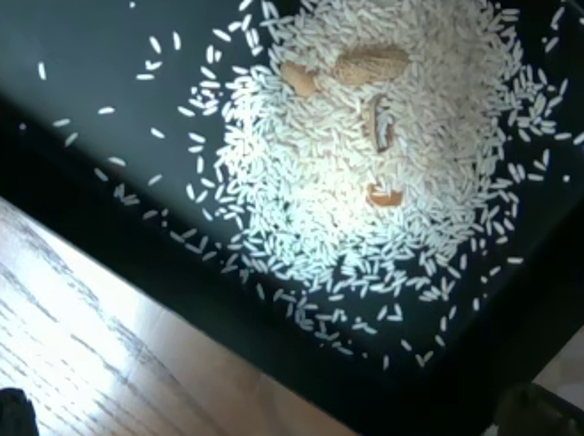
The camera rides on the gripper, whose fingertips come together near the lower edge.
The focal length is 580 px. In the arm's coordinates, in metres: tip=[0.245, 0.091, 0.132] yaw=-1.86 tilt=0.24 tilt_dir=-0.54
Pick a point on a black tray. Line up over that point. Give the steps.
Black tray: at (11, 0)
Going straight down, the gripper lands at: (241, 220)
Offset right in the picture ≈ -0.083 m
Offset up in the picture ≈ 0.084 m
Picture right, in the arm's axes = (cos(yaw), sin(yaw)) = (cos(-1.86), sin(-1.86)) = (-0.285, -0.958)
Picture up, in the arm's axes = (-sin(yaw), cos(yaw)) = (0.958, -0.285)
Move = offset right * picture right + offset up * picture up = -0.083 * (-0.285, -0.958) + 0.084 * (0.958, -0.285) = (0.104, 0.056) m
Target = tip + move = (0.245, 0.091) + (0.104, 0.056) = (0.349, 0.147) m
Distance to move = sqrt(0.104^2 + 0.056^2) = 0.118 m
Already lined up (within 0.02 m)? 0.118 >= 0.02, so no
